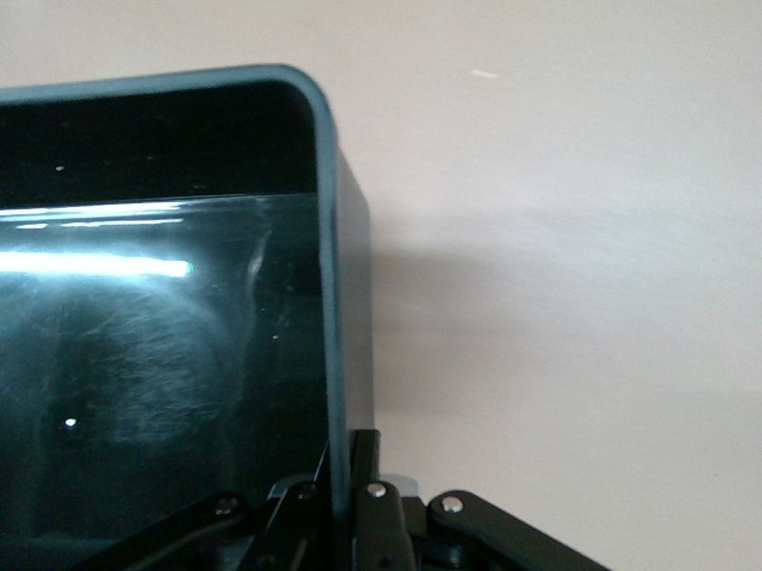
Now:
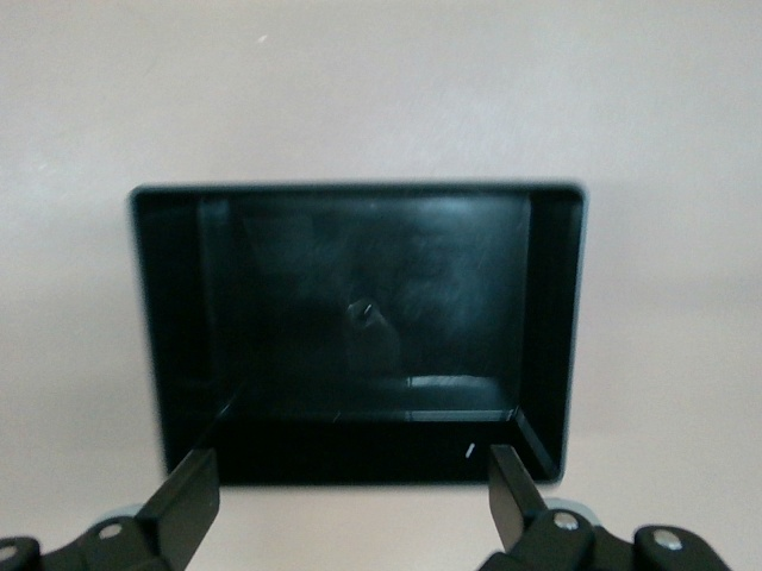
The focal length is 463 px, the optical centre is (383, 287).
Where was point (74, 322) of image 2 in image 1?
hidden
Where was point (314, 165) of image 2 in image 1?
[534, 256]
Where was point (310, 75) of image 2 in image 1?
[550, 129]
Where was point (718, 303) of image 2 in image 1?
out of view
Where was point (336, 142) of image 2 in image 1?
[573, 226]
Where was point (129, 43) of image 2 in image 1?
[309, 68]
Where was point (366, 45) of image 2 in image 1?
[643, 95]
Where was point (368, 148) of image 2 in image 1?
[622, 240]
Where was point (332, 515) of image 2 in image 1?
out of view
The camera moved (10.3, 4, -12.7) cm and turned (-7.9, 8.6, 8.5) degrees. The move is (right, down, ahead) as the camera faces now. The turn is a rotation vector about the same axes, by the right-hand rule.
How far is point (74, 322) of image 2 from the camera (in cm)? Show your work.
In image 1: hidden, so can't triangulate
Depth: about 44.4 cm
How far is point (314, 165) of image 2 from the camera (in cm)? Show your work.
In image 1: (534, 256)
Lens distortion: small
With the camera's turn undone = (534, 256) rotated by (7.9, -8.6, -8.5) degrees = (452, 176)
Parallax in x = 452 - 314 = 138 px
Pixels from centre = 452 - 383 = 69 px
Depth = (focal length * move right - pixels from centre * move ahead) / parallax = (463 * 10.3 - 69 * (-12.7)) / 138 = (4768.9 - (-876.3)) / 138 = 5645.2 / 138 = 40.9 cm
